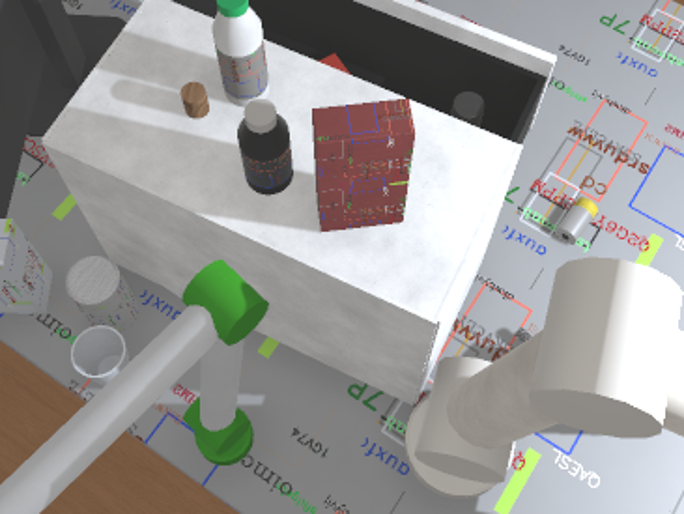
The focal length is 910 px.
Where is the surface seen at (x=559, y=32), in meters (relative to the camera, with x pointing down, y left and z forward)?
(-0.354, -0.344, 1.417)

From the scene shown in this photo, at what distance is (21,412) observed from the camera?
1.921 metres

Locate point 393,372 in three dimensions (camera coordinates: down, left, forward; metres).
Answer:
(0.138, -0.062, 1.097)

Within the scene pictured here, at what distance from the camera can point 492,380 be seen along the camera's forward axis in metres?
0.869

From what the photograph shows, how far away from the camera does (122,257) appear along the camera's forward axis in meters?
1.215

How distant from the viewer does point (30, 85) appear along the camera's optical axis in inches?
48.88

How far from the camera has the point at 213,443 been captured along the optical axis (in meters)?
1.056

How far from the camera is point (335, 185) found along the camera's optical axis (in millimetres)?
837

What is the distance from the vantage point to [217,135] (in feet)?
3.187

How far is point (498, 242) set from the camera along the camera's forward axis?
1.275 m

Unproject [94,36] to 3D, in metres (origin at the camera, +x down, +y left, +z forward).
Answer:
(-0.342, 0.384, 1.401)

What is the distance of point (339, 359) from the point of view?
3.798 ft
